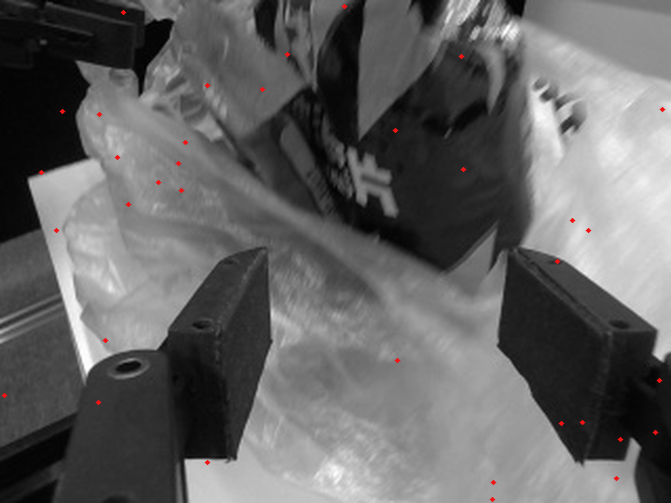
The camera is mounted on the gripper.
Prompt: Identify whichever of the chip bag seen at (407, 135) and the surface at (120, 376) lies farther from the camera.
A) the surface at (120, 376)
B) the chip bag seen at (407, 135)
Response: B) the chip bag seen at (407, 135)

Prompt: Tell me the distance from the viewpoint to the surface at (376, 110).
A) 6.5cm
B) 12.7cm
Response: B) 12.7cm

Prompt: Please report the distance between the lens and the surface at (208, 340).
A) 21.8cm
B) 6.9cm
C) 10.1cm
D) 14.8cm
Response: B) 6.9cm

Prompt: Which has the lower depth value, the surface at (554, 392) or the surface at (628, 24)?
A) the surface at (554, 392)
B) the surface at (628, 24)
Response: A) the surface at (554, 392)

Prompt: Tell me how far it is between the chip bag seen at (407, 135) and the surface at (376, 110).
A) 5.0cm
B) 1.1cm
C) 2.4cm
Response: B) 1.1cm

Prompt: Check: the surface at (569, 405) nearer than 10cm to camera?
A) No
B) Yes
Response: B) Yes

